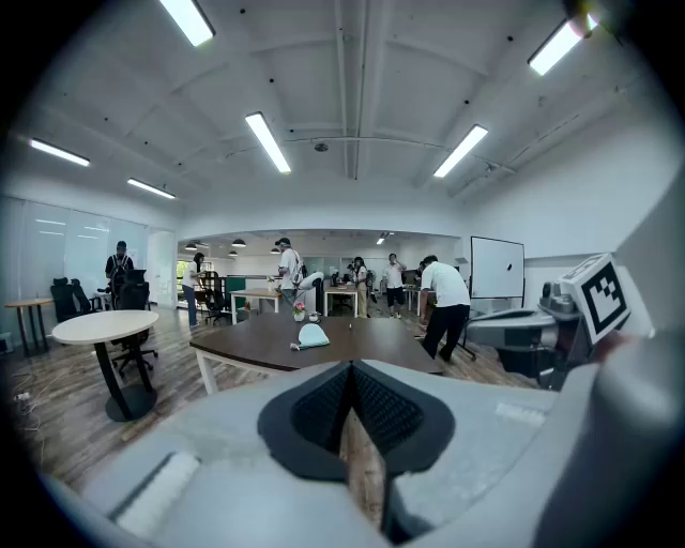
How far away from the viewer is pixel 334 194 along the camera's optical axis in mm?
3343

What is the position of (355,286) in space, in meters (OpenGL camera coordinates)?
(0.203, -0.164, -3.855)

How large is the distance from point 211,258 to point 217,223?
169.9 centimetres

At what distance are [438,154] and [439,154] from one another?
21 millimetres

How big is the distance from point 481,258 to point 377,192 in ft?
8.221

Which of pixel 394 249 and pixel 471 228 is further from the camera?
pixel 394 249

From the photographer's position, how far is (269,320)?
1132 mm

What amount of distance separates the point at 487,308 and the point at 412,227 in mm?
2176

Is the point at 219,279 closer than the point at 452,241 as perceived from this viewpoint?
Yes

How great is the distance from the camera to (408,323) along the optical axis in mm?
3368

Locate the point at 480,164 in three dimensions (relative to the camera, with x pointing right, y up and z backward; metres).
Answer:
(2.374, 2.071, -2.035)

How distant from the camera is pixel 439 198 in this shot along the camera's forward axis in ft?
10.736

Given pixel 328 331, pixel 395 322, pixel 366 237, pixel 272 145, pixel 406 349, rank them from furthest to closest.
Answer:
pixel 366 237 > pixel 272 145 > pixel 395 322 > pixel 328 331 > pixel 406 349

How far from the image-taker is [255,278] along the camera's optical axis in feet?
11.321

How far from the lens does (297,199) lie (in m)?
3.365

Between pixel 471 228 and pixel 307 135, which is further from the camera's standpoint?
pixel 471 228

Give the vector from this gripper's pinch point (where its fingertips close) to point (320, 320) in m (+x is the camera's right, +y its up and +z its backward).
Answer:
(-0.212, -0.258, -1.084)

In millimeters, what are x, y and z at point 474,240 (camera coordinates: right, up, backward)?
(1758, 545, -1867)

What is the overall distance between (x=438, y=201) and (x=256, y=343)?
421.3cm

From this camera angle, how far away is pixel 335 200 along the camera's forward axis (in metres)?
3.350

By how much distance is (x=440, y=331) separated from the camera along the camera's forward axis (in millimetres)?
1627

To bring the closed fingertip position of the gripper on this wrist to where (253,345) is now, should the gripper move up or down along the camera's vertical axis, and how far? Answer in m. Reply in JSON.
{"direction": "down", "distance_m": 0.273}

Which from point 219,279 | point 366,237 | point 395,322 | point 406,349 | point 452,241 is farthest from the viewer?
point 366,237

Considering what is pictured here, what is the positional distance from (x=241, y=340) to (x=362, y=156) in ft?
10.858

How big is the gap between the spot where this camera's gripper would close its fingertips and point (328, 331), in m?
0.922

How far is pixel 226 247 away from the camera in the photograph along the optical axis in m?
4.591

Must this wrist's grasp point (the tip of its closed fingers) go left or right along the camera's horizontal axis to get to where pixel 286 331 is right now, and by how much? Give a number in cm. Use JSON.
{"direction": "left", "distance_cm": 38.5}
